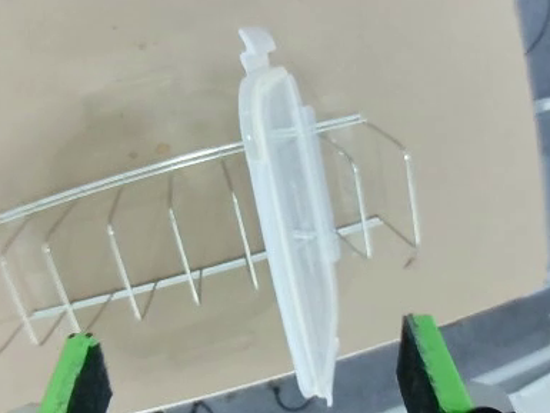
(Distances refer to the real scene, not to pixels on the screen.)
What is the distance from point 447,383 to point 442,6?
1.162ft

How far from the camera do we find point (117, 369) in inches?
16.78

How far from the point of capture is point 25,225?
15.04 inches

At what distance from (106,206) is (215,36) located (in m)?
0.15

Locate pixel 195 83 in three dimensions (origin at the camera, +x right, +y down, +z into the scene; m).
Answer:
(-0.059, -0.091, 0.375)

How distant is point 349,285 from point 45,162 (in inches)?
10.51

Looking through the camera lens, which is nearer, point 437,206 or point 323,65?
point 323,65

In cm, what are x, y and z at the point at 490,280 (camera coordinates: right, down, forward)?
(20.3, 6.8, 45.7)

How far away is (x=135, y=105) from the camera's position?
372 mm

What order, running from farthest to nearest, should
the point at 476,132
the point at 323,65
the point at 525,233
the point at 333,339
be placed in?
the point at 525,233, the point at 476,132, the point at 323,65, the point at 333,339

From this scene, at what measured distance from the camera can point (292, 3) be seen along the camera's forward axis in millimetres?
369

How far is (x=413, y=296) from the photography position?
1.471 ft

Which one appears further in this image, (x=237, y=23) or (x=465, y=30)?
(x=465, y=30)

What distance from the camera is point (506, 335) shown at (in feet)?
5.23

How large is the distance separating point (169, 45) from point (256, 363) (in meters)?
0.28

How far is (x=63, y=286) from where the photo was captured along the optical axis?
0.40m

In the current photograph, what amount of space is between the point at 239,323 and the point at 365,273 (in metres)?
0.11

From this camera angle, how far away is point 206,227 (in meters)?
0.41

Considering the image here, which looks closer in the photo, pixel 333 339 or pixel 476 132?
pixel 333 339

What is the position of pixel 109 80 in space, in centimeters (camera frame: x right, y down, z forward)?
(-12.2, -9.4, 36.5)

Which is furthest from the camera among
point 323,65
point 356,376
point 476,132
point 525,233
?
point 356,376

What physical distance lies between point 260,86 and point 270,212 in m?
0.06

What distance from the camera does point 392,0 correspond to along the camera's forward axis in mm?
378
